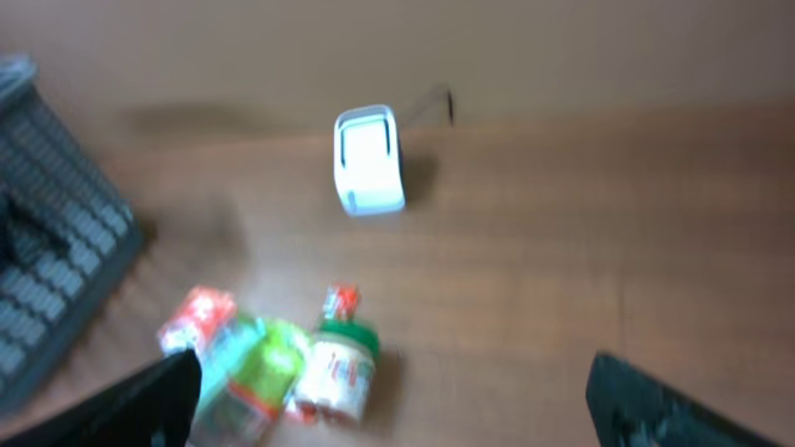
On which side, left or right, of the fingers is the green lid?
Left.
How far should the end effector advance along its axis to be level with the green lid, in inches?
Approx. 9.2 in.
